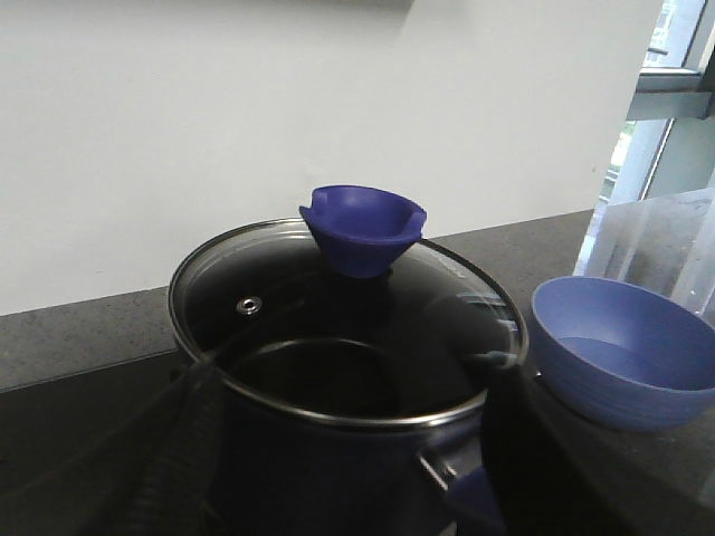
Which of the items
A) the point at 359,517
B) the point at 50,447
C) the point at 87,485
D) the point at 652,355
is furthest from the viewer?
the point at 652,355

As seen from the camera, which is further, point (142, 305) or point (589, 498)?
point (142, 305)

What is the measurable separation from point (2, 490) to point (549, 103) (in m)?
0.645

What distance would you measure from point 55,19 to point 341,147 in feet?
0.846

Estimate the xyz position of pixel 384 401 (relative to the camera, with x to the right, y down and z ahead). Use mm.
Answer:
(10, 58, 205)

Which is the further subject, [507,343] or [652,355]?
[652,355]

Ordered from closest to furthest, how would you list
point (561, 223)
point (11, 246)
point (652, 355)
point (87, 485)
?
point (87, 485) → point (11, 246) → point (652, 355) → point (561, 223)

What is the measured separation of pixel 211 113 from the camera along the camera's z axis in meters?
0.462

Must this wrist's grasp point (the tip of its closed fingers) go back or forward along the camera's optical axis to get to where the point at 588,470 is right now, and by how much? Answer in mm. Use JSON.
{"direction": "back", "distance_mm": 39}

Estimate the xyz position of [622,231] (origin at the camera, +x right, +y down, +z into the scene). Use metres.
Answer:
(0.361, -0.019, 0.758)

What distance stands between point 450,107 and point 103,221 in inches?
14.31

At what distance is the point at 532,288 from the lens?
59.6 centimetres

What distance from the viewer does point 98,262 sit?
470 mm

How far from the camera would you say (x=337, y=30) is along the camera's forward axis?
1.617ft

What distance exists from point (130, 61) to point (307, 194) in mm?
199

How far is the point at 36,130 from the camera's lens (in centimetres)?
40.2

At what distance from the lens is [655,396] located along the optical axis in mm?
360

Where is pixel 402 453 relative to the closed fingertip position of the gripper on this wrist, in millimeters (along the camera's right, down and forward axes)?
(17, 44, 89)

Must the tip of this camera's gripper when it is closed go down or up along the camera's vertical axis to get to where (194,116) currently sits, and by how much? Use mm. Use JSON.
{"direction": "up", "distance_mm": 140}

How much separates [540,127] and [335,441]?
581 mm

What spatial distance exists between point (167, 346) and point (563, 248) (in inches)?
19.11

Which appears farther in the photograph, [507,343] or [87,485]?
[507,343]

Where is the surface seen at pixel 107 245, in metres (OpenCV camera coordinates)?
(-0.211, -0.001, 0.467)

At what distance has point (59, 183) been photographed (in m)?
0.425

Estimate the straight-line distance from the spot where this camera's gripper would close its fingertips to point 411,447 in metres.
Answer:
0.100

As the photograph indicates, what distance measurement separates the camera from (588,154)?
762 mm

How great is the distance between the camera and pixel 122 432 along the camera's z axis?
3.31 inches
